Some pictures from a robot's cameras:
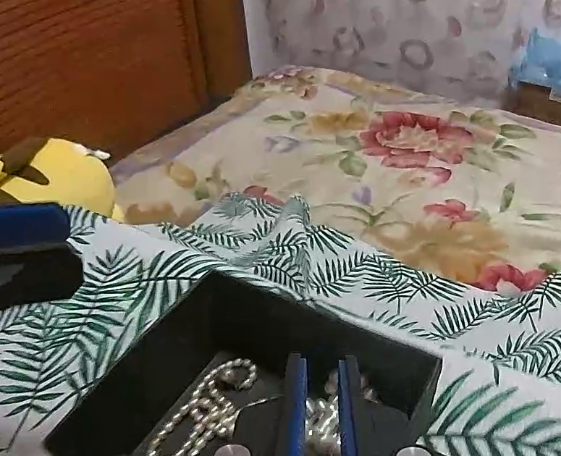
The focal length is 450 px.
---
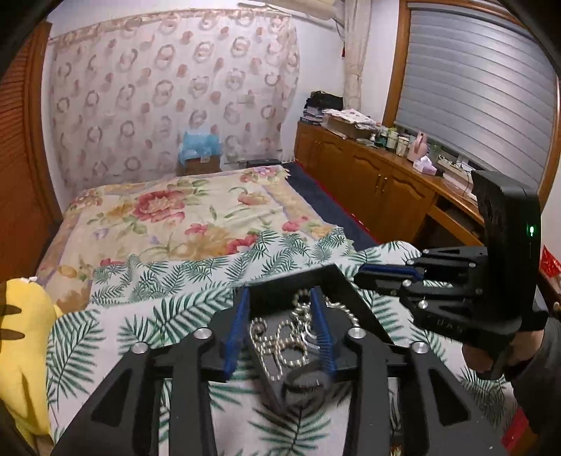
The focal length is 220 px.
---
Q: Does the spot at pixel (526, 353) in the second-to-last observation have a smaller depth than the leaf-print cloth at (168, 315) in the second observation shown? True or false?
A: false
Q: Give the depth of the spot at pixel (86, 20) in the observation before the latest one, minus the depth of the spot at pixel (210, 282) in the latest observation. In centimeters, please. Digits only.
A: 30.2
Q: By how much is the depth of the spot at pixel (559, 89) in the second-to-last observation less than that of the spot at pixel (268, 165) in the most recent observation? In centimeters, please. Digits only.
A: 60.2
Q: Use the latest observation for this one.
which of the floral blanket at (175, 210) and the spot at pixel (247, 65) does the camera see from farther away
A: spot at pixel (247, 65)
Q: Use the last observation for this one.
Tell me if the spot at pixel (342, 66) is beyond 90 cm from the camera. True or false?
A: true
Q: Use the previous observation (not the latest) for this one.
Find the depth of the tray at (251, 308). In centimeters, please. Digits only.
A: 22.4
